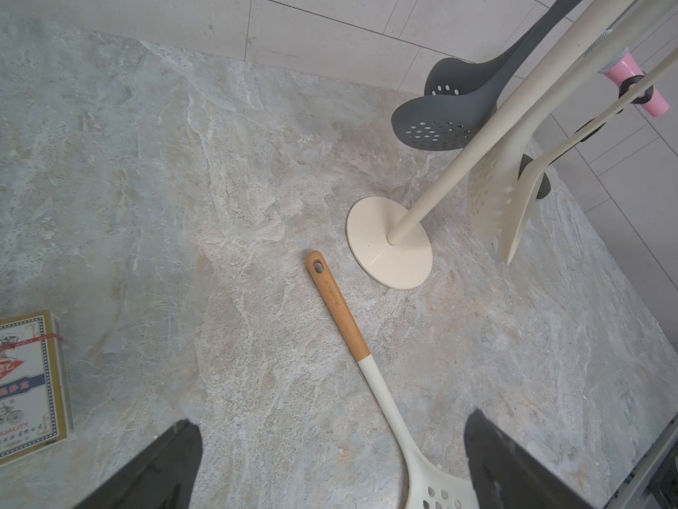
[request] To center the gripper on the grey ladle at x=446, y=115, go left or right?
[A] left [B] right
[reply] B
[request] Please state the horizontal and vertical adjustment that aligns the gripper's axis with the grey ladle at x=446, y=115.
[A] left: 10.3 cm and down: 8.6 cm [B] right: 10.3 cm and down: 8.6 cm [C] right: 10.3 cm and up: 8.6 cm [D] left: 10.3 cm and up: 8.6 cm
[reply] C
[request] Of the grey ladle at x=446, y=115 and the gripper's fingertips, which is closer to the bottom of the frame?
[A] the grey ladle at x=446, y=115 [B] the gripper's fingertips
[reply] B
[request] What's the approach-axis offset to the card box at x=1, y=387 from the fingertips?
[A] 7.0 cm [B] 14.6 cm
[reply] A
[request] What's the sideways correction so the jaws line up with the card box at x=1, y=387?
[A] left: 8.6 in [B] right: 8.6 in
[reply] A
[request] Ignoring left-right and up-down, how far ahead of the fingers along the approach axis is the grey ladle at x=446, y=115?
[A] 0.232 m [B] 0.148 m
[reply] A
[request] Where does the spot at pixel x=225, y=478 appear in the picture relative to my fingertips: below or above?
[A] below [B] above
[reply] A
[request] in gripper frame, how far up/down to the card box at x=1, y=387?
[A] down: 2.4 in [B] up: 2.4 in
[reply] A
